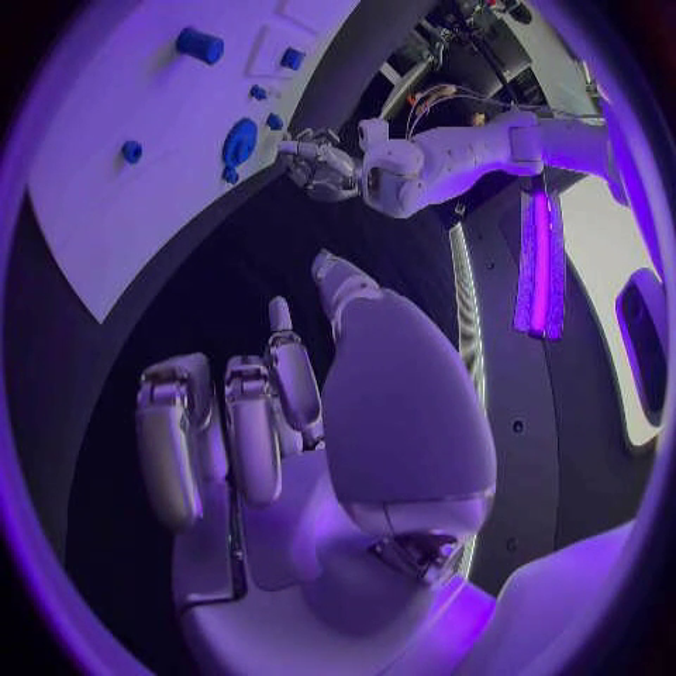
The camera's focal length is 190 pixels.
Input: How far from the camera would you say the spot at pixel (299,130) is? Roughly is fine.
Output: Roughly 320 millimetres.
Input: Please compute the straight-line distance between the spot at pixel (173,259) and the spot at pixel (206,233). Roughly is fine.
Output: Around 79 millimetres.
Input: Now find how far the spot at pixel (180,185) is from the spot at pixel (180,210). Roughly is fine.
Output: Estimated: 34 millimetres.
